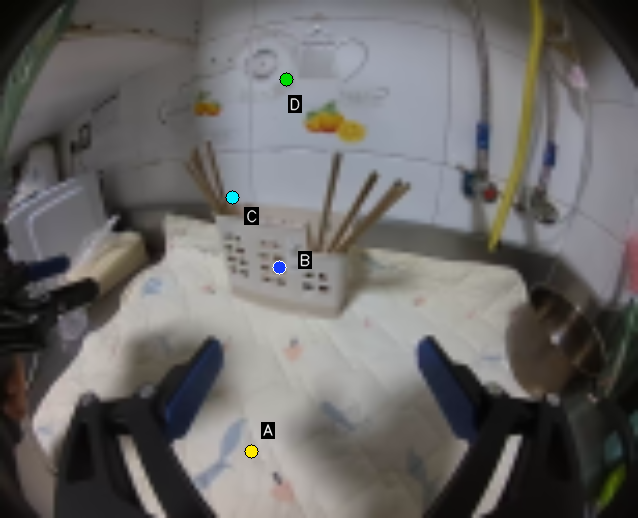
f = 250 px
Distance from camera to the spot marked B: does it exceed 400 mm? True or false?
false
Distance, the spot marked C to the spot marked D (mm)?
247
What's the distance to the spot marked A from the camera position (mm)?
186
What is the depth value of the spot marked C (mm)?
447
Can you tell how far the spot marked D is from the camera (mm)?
312
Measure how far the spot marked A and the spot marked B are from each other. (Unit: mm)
231
